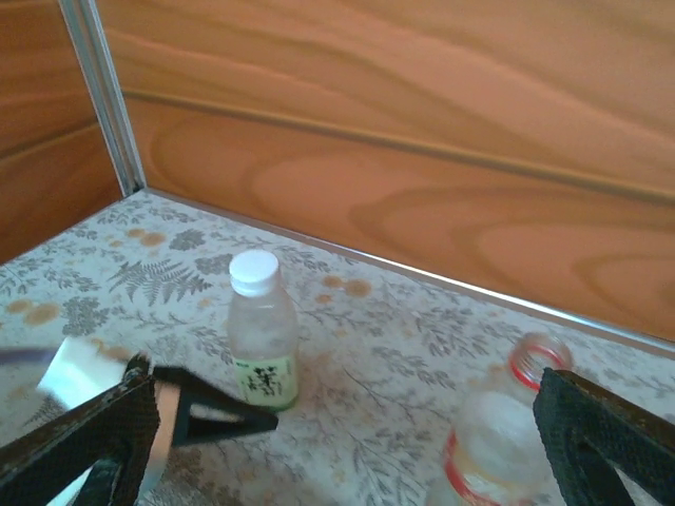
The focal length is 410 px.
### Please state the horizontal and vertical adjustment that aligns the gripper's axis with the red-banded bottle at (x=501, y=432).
9.0 centimetres to the right and 12.3 centimetres down

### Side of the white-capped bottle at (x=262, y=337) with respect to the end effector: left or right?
Left

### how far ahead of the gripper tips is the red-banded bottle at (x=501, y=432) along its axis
About 9.2 centimetres

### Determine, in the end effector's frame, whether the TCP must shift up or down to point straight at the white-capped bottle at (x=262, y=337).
Down

